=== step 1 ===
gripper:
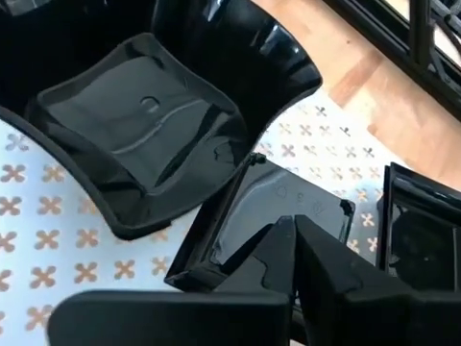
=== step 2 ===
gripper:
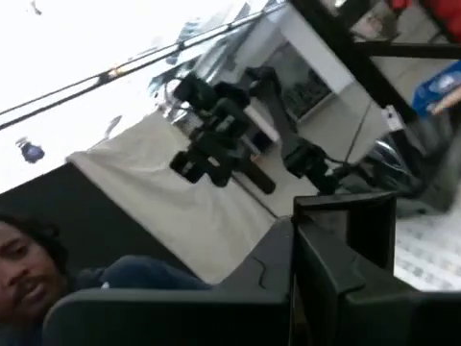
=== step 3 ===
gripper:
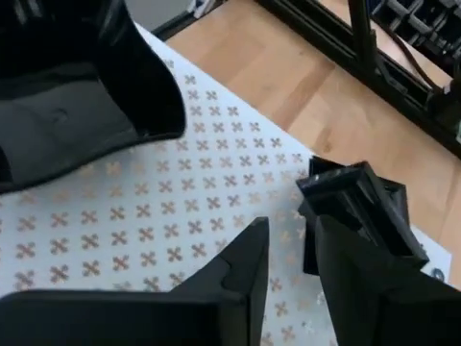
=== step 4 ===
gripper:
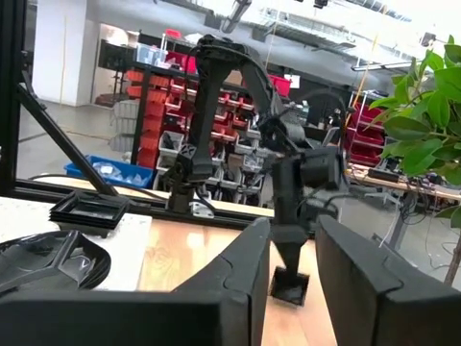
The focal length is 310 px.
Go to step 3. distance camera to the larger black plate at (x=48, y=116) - 6.0 inches
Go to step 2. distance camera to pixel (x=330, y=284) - 2.5 inches
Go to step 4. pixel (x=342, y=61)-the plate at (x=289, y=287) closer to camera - the plate at (x=289, y=287)
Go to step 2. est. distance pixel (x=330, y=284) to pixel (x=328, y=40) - 20.2 inches
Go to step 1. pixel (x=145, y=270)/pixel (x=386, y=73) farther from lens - pixel (x=386, y=73)
